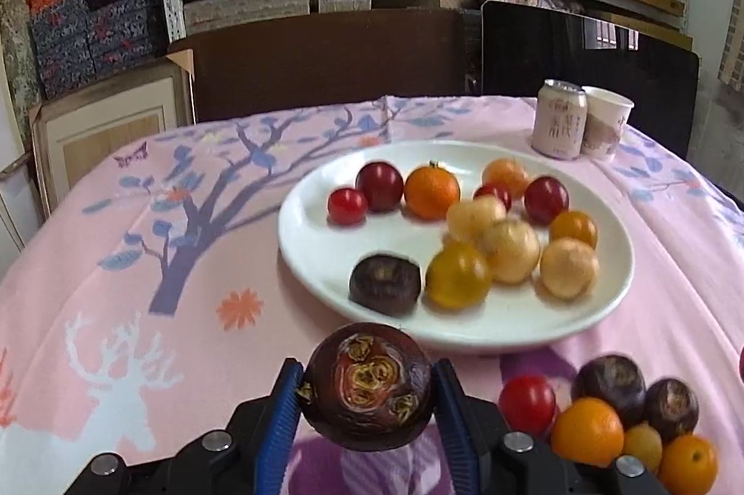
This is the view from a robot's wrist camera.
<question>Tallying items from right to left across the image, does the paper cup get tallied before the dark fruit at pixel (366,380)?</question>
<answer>Yes</answer>
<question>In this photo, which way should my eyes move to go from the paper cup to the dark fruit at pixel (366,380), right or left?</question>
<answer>Left</answer>
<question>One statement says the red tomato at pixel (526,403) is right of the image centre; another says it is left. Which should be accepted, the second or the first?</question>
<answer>The first</answer>
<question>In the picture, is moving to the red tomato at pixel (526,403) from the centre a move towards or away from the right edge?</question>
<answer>Towards</answer>
